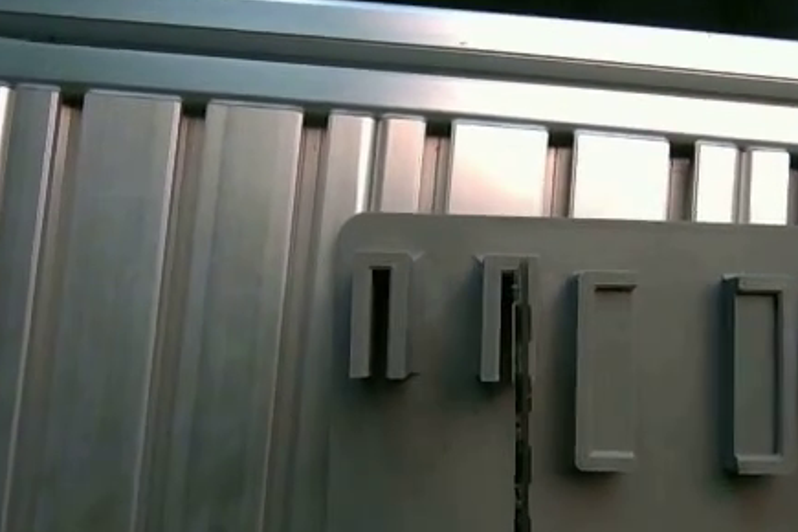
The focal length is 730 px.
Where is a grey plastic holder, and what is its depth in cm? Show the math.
Position in the image: (758, 433)
Endpoints: (759, 276), (759, 474)
Size in pixels = 474 − 276 = 198 px
True size ≈ 5.8 cm
Distance from the camera = focal length × true size ÷ size in pixels = 730 × 5.8 ÷ 198 = 21.4 cm
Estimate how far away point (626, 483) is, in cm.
22.0
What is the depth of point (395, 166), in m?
0.230
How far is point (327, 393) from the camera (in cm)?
22.4
